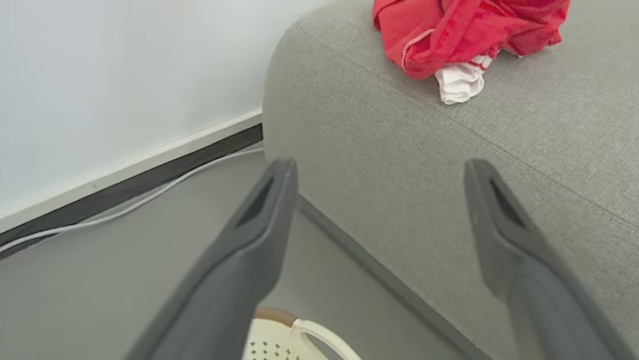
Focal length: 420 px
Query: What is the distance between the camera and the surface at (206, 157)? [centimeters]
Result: 70.6
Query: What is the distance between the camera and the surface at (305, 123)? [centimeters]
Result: 48.5
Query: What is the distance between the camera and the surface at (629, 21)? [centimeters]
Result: 48.1
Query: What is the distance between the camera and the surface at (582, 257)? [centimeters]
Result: 30.2
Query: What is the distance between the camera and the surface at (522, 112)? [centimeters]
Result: 35.0
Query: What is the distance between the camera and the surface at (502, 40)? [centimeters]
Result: 33.5
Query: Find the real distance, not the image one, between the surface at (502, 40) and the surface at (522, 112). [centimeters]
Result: 6.5
